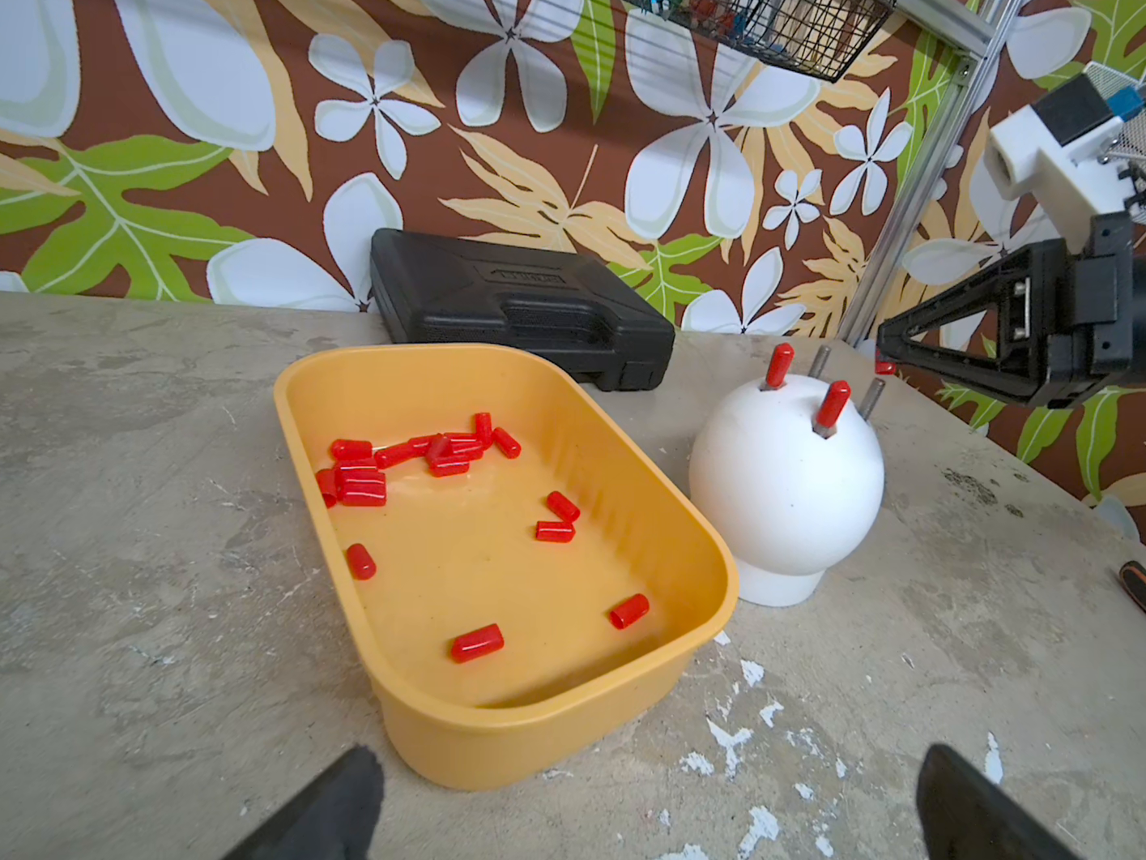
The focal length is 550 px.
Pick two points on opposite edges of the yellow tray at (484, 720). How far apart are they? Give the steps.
Real span: about 16.2 cm
Edge pixels: (339, 596), (664, 475)
Span in the image = sqrt((664 - 339)^2 + (596 - 475)^2) = 347 px
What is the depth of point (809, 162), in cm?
70.2
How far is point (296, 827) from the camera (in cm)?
7.4
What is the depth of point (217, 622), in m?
0.237
